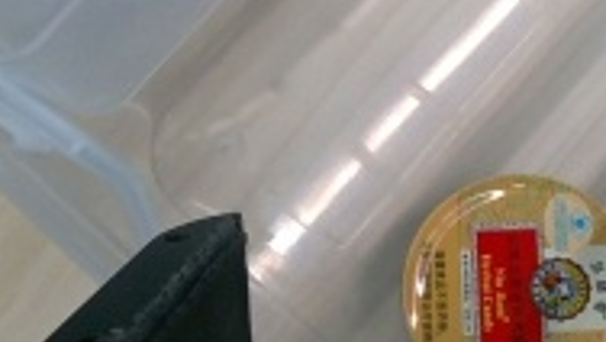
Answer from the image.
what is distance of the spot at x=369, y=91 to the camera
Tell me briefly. Depth: 250 mm.
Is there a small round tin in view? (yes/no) Yes
